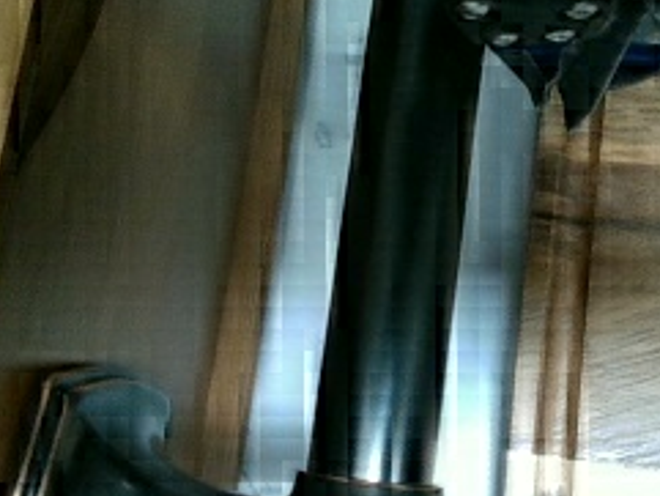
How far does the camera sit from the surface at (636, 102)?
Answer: ~0.209 m.
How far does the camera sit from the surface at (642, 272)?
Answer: ~0.201 m.
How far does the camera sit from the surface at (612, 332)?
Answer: ~0.199 m.
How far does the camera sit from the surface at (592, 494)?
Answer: ~0.194 m.
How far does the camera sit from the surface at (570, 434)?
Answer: ~0.197 m.
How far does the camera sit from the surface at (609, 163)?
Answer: ~0.208 m.
